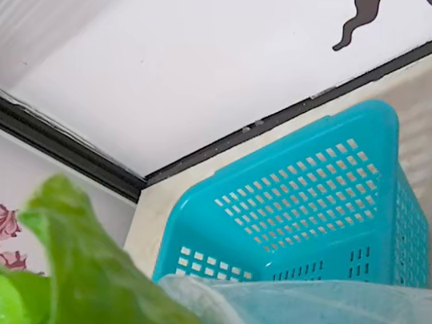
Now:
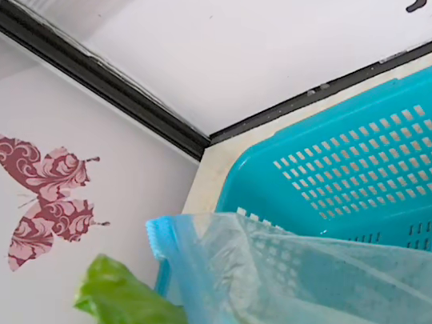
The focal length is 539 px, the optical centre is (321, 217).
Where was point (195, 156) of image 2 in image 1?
[131, 198]
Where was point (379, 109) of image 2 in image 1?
[314, 144]
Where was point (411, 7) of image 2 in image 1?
[337, 46]
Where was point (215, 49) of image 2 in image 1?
[148, 92]
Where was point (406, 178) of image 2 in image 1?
[343, 208]
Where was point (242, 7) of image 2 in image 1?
[173, 51]
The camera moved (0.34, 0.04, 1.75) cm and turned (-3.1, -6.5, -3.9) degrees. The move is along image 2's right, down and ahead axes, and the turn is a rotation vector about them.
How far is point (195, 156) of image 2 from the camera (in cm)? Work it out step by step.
In image 1: (131, 198)
Lens distortion: small
Without the rotation = (131, 198) rotated by (3.1, 6.5, 3.9) degrees = (199, 159)
Shift in x = 199 - 195 = 4 px, too small to triangulate
Estimated depth: about 89.9 cm
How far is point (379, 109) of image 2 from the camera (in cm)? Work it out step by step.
In image 1: (314, 144)
Lens distortion: small, but non-square pixels can throw off triangulation
Estimated depth: about 39.5 cm
